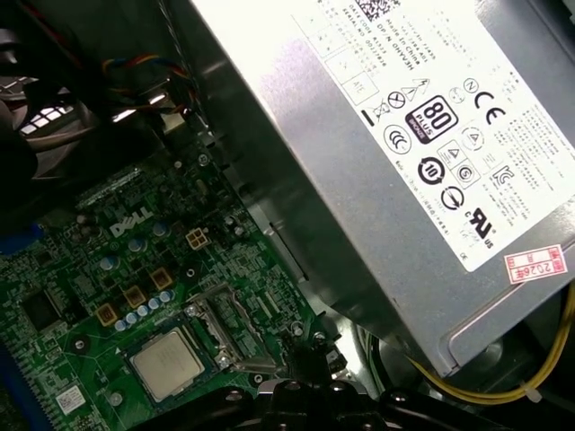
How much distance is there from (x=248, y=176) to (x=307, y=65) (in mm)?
110

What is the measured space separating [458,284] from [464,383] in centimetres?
19.0

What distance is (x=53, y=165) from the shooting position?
155mm

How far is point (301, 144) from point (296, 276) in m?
0.151

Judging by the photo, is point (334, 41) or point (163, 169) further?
point (163, 169)

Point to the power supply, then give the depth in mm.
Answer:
(404,135), 86 mm

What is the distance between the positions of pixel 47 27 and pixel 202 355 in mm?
172

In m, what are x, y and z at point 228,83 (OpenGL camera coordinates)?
(-0.017, 0.039, -0.102)

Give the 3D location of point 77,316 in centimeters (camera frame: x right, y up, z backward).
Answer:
(-12.2, -5.6, -20.7)

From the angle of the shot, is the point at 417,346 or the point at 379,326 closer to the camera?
the point at 417,346

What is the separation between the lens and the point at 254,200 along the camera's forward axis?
232mm

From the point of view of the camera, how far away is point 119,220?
21.6cm

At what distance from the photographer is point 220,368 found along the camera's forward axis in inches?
8.21

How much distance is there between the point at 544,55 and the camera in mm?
92

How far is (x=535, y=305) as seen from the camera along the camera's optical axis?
84mm

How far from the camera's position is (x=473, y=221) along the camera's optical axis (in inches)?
3.35

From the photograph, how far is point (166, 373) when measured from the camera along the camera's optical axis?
0.202m
